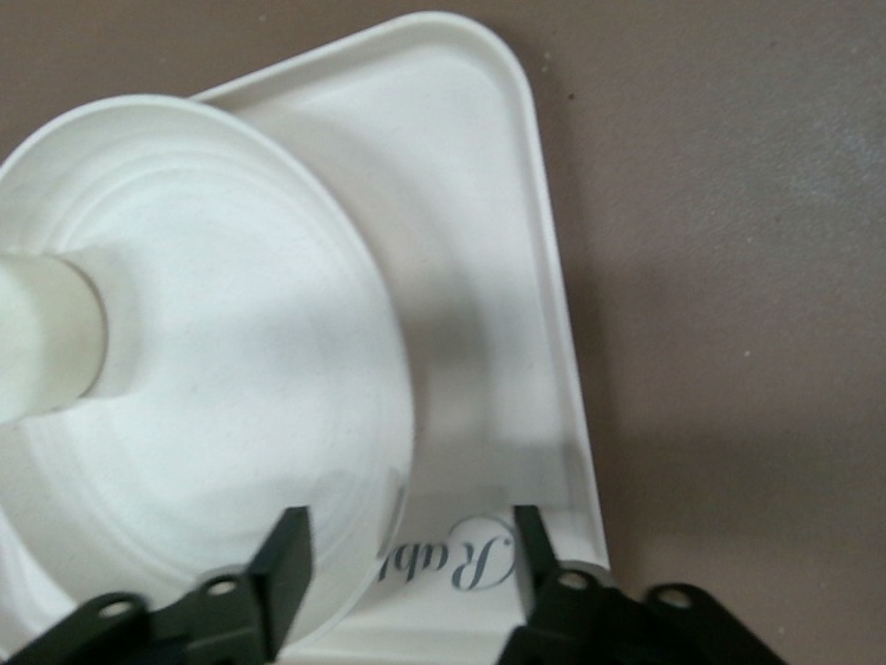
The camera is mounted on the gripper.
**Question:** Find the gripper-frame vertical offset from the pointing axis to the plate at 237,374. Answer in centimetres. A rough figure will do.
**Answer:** Move 4 cm up.

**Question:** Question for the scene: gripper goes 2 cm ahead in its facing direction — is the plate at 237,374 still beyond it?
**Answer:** Yes

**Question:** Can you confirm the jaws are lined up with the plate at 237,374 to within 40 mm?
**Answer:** No

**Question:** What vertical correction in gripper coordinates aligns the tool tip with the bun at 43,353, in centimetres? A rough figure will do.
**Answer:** Go 5 cm up.

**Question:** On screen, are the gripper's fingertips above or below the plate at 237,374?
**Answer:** In the picture, the gripper's fingertips are below the plate at 237,374.

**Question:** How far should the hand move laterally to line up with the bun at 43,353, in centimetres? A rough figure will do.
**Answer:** Best guess: 14 cm left.

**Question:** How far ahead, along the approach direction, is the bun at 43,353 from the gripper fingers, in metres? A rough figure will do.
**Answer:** About 0.04 m.

